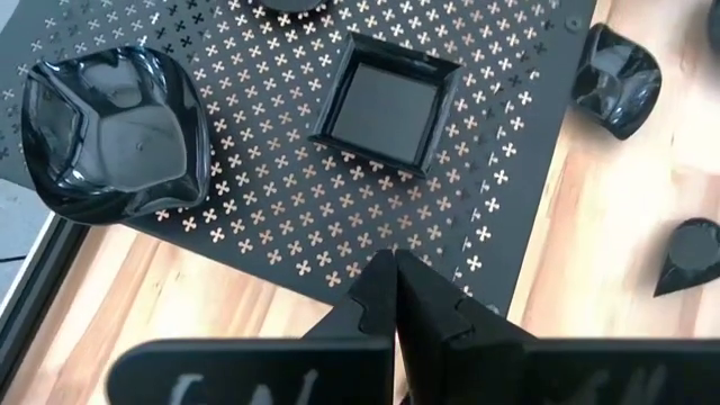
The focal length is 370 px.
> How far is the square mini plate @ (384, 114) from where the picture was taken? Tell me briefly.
Maybe 189 mm.
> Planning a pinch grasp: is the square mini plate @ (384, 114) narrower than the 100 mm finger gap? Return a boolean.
true
